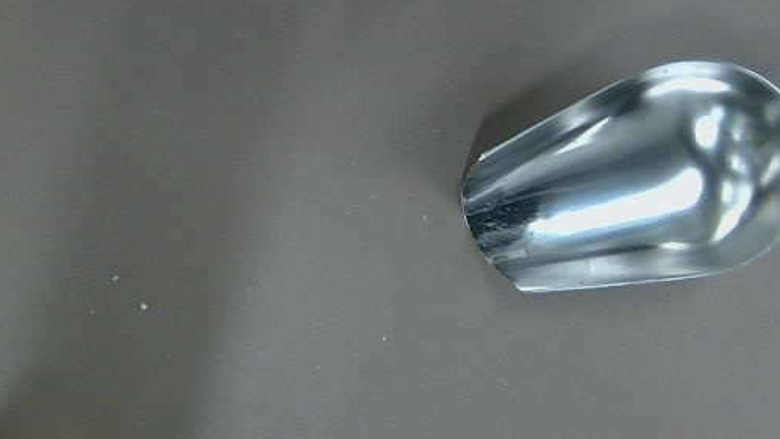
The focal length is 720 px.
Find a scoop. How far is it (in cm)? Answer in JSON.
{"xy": [644, 177], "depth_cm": 33.7}
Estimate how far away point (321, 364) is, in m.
0.357
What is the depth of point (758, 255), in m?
0.326
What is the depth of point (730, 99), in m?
0.324
